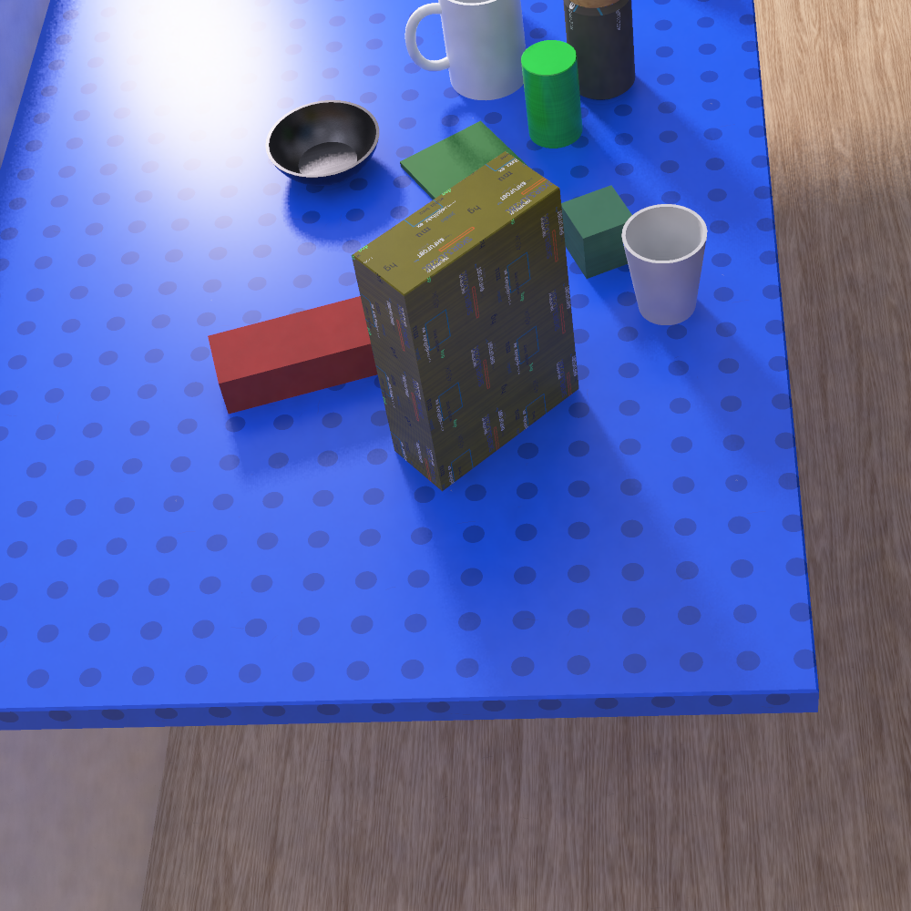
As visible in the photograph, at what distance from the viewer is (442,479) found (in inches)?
56.19

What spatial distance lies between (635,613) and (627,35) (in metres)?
0.587

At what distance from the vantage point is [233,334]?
151.9cm

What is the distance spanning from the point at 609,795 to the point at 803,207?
3.294 ft

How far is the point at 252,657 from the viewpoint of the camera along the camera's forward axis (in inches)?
53.51

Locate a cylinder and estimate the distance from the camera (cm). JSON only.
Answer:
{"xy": [552, 94], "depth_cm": 162.6}

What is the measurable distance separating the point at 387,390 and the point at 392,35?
544mm

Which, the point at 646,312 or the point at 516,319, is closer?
the point at 516,319

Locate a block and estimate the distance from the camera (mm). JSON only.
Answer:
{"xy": [292, 354], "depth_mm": 1497}

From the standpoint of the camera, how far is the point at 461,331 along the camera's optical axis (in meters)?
1.336

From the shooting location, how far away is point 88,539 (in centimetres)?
144.8

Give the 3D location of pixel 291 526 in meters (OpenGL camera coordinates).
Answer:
(-0.127, -0.055, -1.433)

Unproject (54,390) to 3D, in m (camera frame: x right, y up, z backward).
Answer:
(-0.339, 0.055, -1.555)

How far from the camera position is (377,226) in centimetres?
163.7

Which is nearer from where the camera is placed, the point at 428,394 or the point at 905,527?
the point at 428,394

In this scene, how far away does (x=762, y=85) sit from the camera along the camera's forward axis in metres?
2.877

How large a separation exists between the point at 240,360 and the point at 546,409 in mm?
253

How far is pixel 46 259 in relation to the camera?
1660 mm

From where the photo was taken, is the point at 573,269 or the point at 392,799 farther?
the point at 392,799
